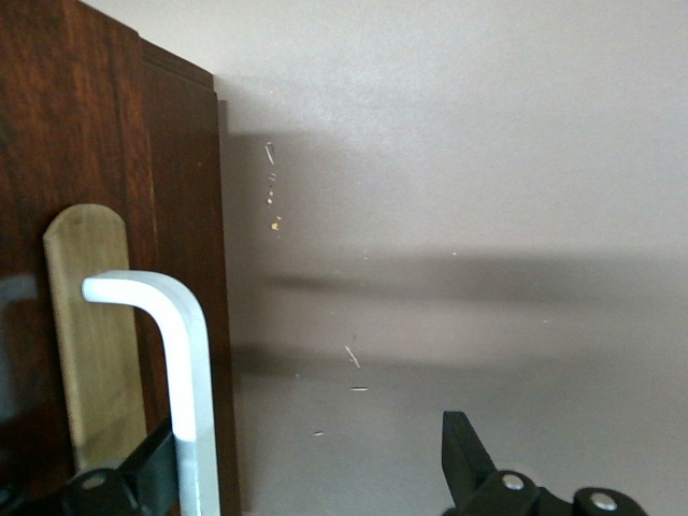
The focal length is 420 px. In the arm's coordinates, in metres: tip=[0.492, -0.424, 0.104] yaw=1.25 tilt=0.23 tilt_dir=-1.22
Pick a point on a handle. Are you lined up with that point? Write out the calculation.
Handle: pixel (177, 376)
Where the gripper would land: (363, 316)
Gap right in the picture ≈ -0.033 m
Gap up in the picture ≈ 0.037 m, ignoring height (the point only appears below the landing spot because of the viewpoint)
Picture right, in the arm's axes = (cos(yaw), sin(yaw)) = (cos(1.25), sin(1.25)) = (0.315, 0.949)
Picture up, in the arm's axes = (-sin(yaw), cos(yaw)) = (-0.949, 0.315)
Move = gap right × picture right + gap up × picture up = -0.033 × (0.315, 0.949) + 0.037 × (-0.949, 0.315) = (-0.046, -0.020) m
Goal = tip + move = (0.492, -0.424) + (-0.046, -0.020) = (0.446, -0.444) m
Length of the move = √((-0.046)² + (-0.020)²) = 0.050 m
Lined up (within 0.02 m)? 0.050 ≥ 0.02, so no
